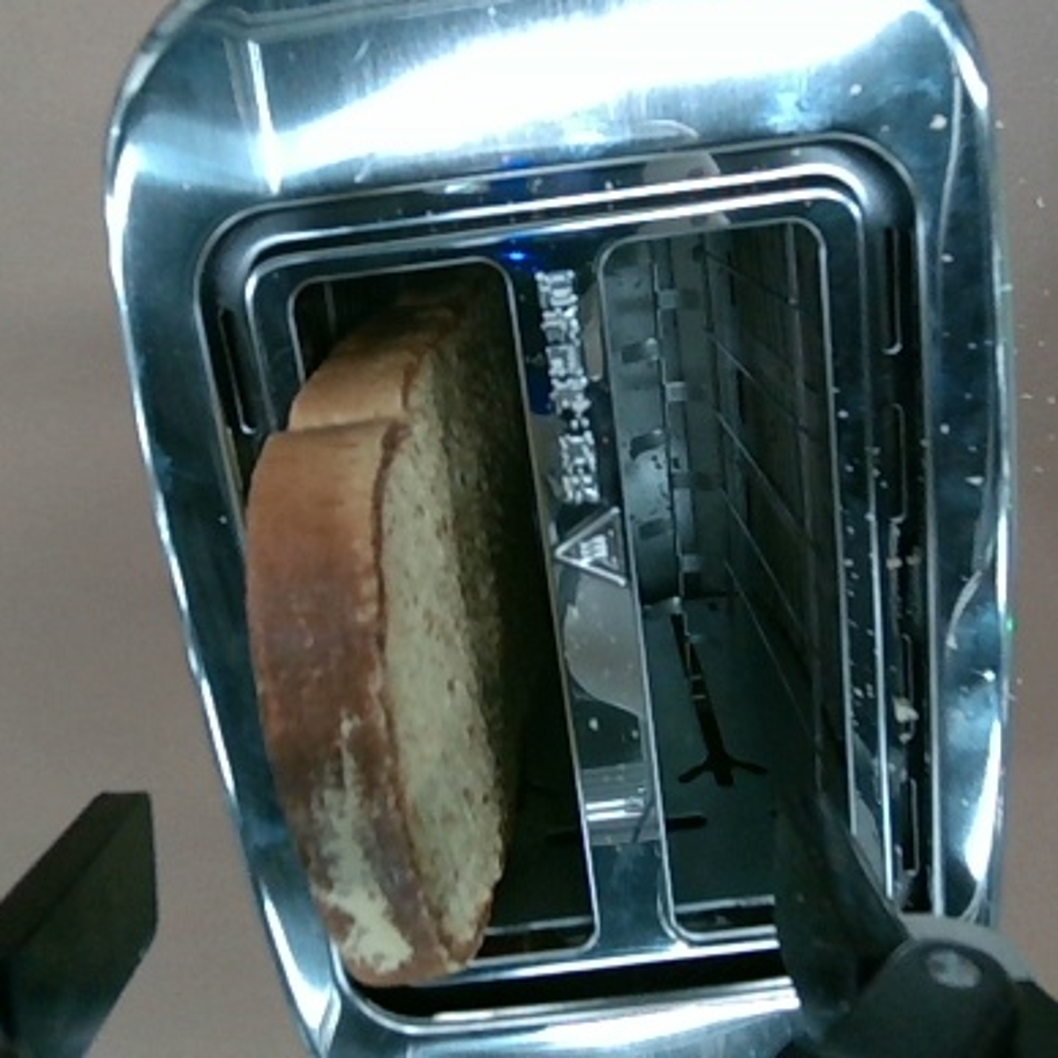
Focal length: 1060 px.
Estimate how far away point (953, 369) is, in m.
0.179
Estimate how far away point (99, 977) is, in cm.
13.2
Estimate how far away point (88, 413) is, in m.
0.367
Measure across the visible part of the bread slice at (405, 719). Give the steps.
Actual size ≈ 11.0 cm
Edge pixels: (364, 325), (433, 978)
Size in the image = √((433 - 364)² + (978 - 325)²) = 657 px
